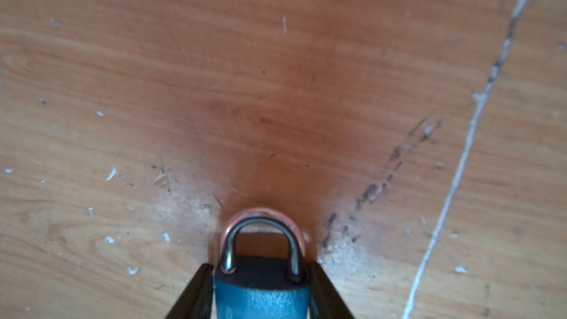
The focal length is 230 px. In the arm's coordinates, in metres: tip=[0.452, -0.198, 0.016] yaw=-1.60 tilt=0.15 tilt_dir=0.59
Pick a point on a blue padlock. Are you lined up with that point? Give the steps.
Blue padlock: pixel (261, 312)
Going straight down, the gripper lands at: (255, 276)
Error right in the image ≈ 0.003 m
Error up in the image ≈ -0.004 m
Image right, in the arm's axes = (cos(yaw), sin(yaw)) = (cos(-1.60), sin(-1.60)) = (-0.029, -1.000)
Image up, in the arm's axes = (-sin(yaw), cos(yaw)) = (1.000, -0.029)
Move = error right × image right + error up × image up = 0.003 × (-0.029, -1.000) + (-0.004) × (1.000, -0.029) = (-0.004, -0.003) m
New position = tip + move = (0.452, -0.198) + (-0.004, -0.003) = (0.448, -0.201) m
Length of the move = √((-0.004)² + (-0.003)²) = 0.005 m
Lined up (within 0.02 m)? 0.005 < 0.02, so yes
